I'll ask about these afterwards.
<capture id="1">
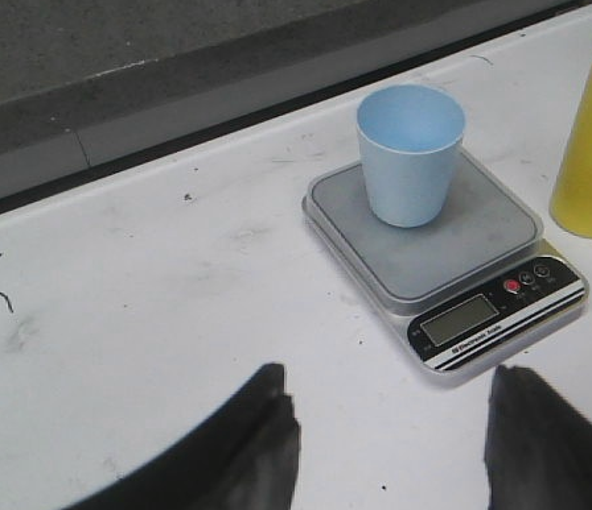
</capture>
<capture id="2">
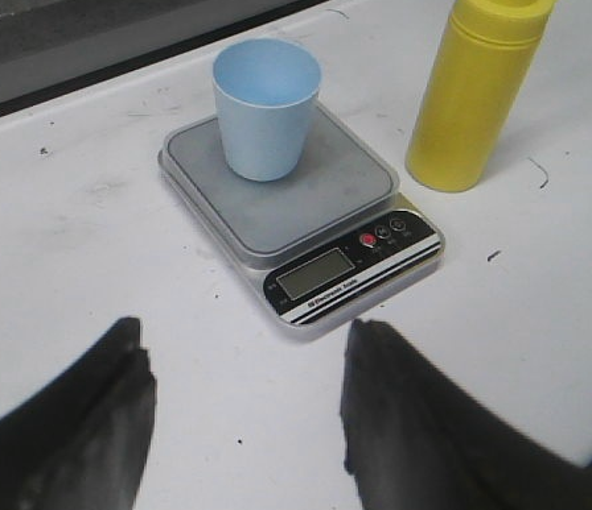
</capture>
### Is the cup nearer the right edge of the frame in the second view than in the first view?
No.

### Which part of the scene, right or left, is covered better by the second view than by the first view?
Right.

